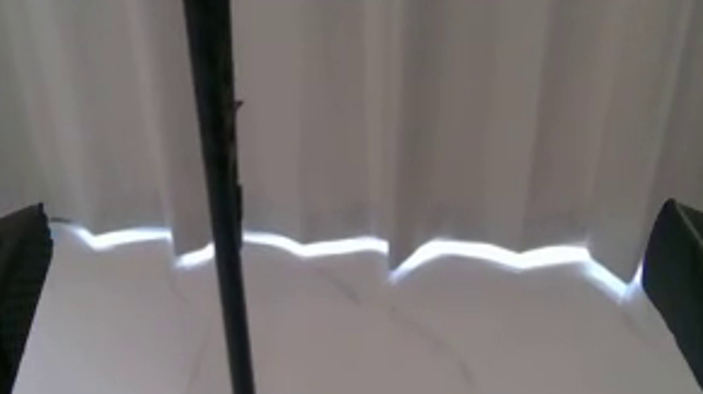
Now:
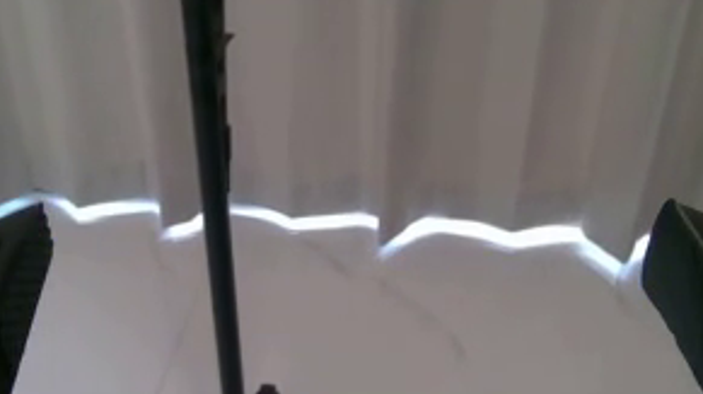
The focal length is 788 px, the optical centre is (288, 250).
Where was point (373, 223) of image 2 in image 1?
[382, 247]
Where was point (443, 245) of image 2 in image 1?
[451, 267]
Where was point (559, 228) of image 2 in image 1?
[565, 248]
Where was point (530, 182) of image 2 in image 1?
[535, 205]
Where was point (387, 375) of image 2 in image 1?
out of view
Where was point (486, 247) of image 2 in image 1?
[494, 268]
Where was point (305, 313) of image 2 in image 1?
[317, 340]
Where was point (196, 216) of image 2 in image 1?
[208, 242]
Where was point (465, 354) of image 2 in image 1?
[474, 379]
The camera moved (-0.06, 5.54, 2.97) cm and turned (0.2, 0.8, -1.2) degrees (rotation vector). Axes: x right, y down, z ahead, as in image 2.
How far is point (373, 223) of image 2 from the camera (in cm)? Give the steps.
In image 1: (382, 247)
Lens distortion: small
Without the rotation = (382, 247) rotated by (-0.2, -0.8, 1.2) degrees = (371, 252)
Shift in y = 252 − 223 = 29 px
Pixels from centre = 252 − 250 = 2 px
Depth = (focal length × move down − pixels from centre × move ahead) / shift = (788 × 5.54 − 2 × 2.97) / 29 = (4365.52 − 5.94) / 29 = 4359.58 / 29 = 150.3 cm
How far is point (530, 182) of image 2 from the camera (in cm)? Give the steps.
In image 1: (535, 205)
Lens distortion: small
Without the rotation = (535, 205) rotated by (-0.2, -0.8, 1.2) degrees = (524, 213)
Shift in y = 213 − 182 = 31 px
Pixels from centre = 213 − 250 = -37 px
Depth = (focal length × move down − pixels from centre × move ahead) / shift = (788 × 5.54 − (-37) × 2.97) / 31 = (4365.52 − (-109.89)) / 31 = 4475.41 / 31 = 144.4 cm
